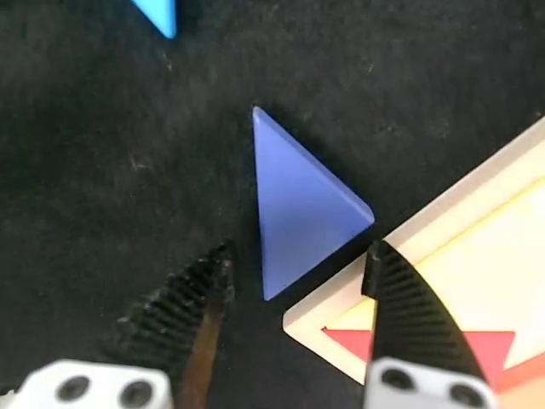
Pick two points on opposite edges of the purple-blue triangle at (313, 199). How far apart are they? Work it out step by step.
Physical size ≈ 3.1 cm
Edges: (257, 203), (359, 197)
Apparent size = √((359 - 257)² + (203 - 197)²) = 102 px
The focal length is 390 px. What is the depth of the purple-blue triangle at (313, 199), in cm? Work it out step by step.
Depth = focal length × physical size / apparent size = 390 × 3.1 / 102 = 11.9 cm
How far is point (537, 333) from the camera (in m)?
0.146
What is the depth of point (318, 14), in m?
0.093
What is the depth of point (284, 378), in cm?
16.9
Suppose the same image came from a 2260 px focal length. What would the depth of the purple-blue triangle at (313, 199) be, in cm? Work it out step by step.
Depth = focal length × physical size / apparent size = 2260 × 3.1 / 102 = 68.7 cm
